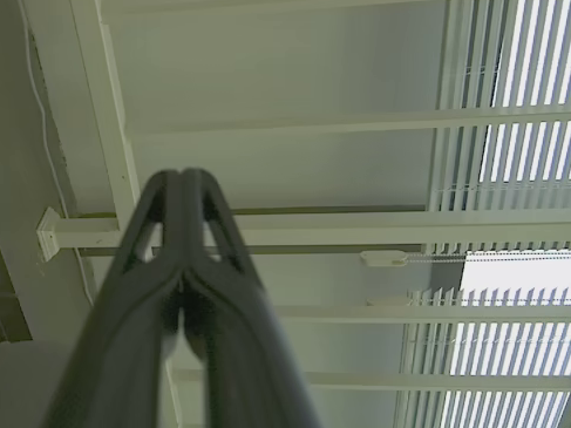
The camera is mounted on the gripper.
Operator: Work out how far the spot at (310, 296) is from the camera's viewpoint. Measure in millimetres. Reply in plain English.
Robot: In this image, the depth of the spot at (310, 296) is roughly 1266 millimetres.
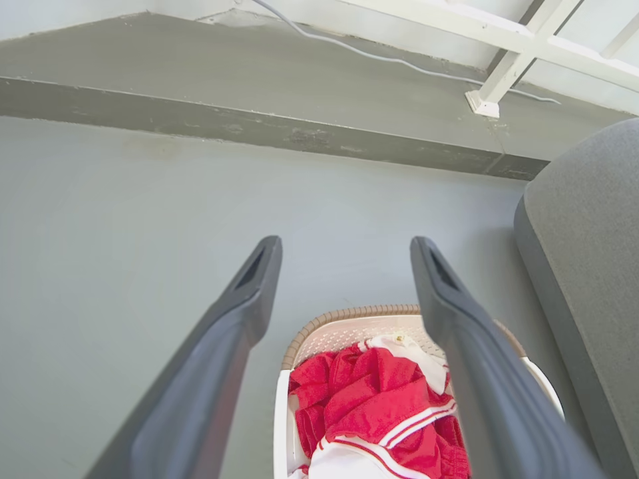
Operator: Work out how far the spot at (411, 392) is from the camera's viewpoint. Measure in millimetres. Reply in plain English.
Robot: In this image, the depth of the spot at (411, 392) is roughly 370 millimetres.
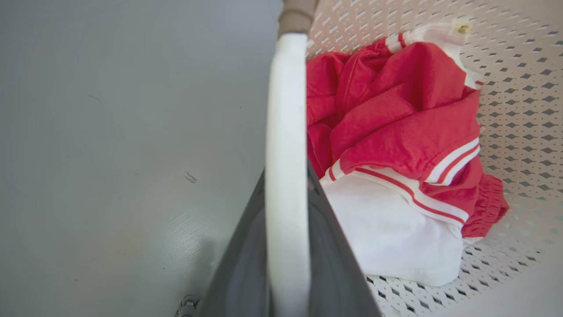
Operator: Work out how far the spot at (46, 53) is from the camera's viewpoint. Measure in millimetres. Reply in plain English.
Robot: In this image, the depth of the spot at (46, 53) is roughly 289 millimetres.
